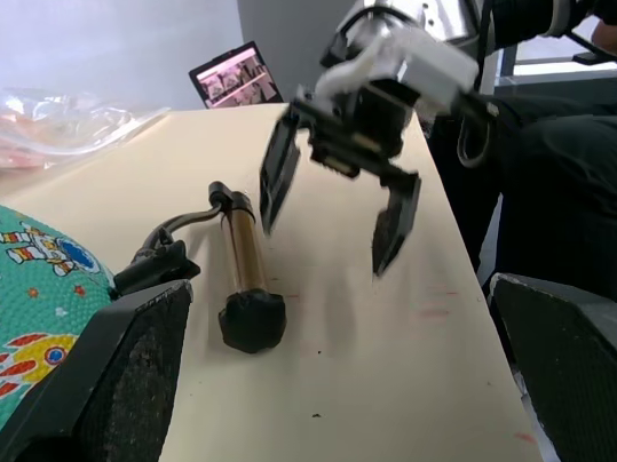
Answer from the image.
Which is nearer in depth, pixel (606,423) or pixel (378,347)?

pixel (606,423)

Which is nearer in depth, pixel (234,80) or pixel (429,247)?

pixel (429,247)

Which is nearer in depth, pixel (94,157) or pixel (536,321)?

pixel (536,321)

